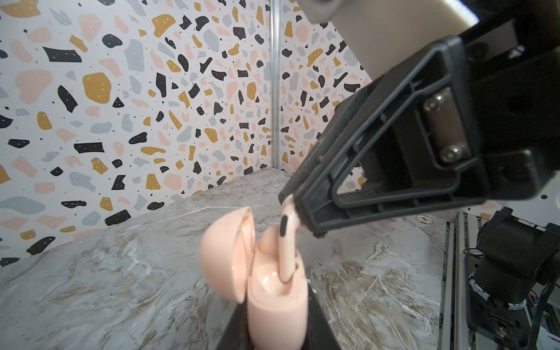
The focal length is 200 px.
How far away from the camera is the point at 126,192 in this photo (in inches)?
22.45

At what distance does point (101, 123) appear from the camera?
49.3 cm

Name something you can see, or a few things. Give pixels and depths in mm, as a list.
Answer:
- pink stemmed earbud (286, 242): 75 mm
- open pink plastic case (273, 302): 61 mm

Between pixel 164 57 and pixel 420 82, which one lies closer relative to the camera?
pixel 420 82

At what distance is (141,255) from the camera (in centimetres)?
44.2

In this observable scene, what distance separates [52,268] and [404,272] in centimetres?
73.0

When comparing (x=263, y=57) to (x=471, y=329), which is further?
(x=263, y=57)

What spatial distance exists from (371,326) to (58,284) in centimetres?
57.0

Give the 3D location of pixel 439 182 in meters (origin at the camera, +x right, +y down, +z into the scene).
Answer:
(0.072, -0.001, 0.087)

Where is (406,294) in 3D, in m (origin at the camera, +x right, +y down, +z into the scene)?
(0.240, 0.188, 0.360)

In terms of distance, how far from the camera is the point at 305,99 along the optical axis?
2.770ft

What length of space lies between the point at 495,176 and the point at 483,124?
0.071 ft

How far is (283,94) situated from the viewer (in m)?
0.896

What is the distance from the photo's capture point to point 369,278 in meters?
0.389

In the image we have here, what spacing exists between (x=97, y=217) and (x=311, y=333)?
2.236 feet

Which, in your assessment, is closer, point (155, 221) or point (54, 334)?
point (54, 334)

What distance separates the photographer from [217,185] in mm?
809

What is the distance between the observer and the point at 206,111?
0.697 m
